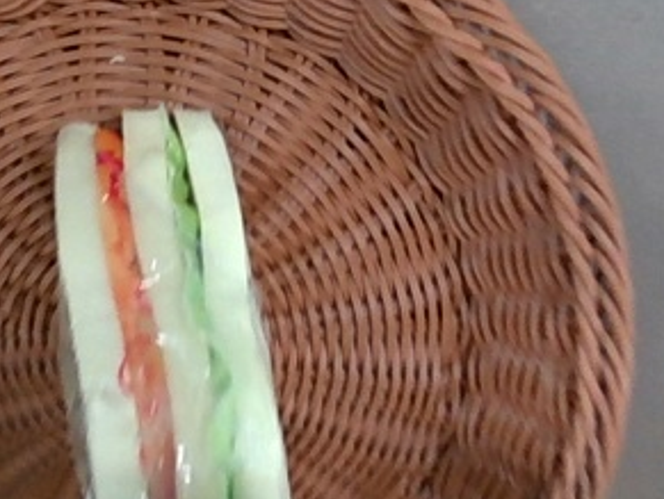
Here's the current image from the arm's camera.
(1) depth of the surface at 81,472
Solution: 0.224 m
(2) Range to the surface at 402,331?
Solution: 0.292 m
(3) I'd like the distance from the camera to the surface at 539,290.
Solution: 0.264 m
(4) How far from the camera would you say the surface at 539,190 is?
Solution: 0.249 m
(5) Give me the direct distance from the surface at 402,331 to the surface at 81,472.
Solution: 0.116 m
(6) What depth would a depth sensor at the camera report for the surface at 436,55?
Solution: 0.245 m
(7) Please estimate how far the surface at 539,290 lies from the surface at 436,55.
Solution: 0.074 m
